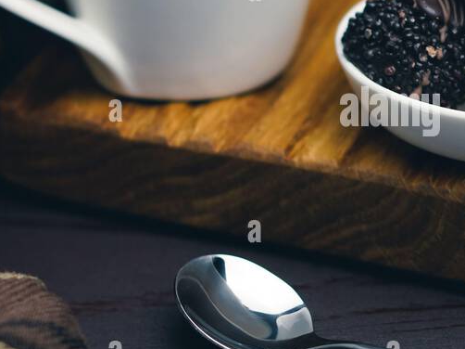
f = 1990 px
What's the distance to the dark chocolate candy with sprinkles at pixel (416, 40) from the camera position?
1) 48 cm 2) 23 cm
1
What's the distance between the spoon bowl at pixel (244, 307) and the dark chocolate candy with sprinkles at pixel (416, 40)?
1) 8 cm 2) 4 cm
1
